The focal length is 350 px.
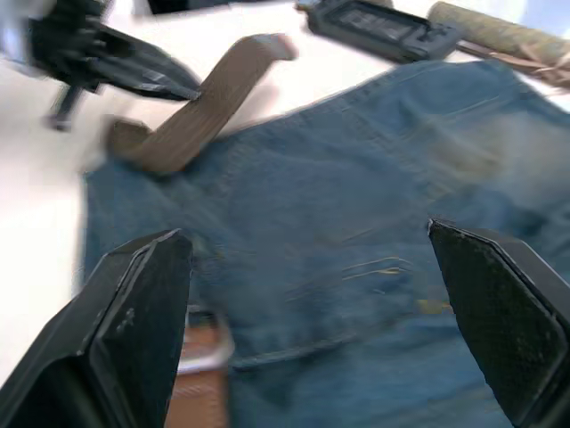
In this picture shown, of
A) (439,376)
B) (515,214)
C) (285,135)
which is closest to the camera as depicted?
(439,376)

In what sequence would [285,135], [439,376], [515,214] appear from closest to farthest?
[439,376], [515,214], [285,135]

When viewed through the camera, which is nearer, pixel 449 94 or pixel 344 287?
pixel 344 287

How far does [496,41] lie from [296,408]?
0.497 metres

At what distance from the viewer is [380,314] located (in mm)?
191

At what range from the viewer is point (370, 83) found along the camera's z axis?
370 mm

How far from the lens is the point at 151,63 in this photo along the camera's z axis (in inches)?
10.09

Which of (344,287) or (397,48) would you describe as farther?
(397,48)

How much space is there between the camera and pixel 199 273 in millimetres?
209

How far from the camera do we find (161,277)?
7.5 centimetres

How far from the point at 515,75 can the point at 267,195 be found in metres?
0.339

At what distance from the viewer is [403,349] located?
0.571 ft

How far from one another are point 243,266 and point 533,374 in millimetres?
170

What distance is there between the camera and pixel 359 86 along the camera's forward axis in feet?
1.198

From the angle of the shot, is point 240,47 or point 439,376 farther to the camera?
point 240,47

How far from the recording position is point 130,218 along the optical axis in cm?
23.6

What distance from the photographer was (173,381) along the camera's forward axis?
77 millimetres

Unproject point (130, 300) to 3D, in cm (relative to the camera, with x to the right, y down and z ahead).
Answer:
(-2.7, 1.6, 6.1)

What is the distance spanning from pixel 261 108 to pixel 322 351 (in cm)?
25.6

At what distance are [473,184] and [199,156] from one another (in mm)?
220

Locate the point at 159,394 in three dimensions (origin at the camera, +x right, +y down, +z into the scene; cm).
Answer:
(-2.5, 3.7, 6.8)

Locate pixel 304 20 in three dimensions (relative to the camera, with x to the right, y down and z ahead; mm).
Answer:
(32, -291, 529)

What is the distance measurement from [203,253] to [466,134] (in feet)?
0.862
